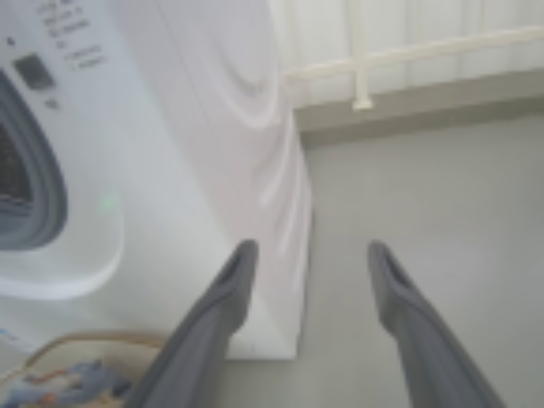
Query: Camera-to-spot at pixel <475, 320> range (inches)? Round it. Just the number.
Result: 16
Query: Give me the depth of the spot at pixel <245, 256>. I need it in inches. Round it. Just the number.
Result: 4
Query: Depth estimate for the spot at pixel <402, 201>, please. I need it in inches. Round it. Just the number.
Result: 27
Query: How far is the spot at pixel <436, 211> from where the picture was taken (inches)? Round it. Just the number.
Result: 25
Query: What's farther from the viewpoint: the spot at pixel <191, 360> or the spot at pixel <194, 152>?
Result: spot at pixel <194, 152>
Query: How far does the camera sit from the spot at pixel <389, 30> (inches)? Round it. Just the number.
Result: 38
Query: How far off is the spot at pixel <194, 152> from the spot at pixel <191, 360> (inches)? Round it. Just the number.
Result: 8
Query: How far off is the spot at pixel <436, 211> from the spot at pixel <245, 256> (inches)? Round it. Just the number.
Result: 26
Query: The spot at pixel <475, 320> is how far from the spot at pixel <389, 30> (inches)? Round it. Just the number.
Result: 38
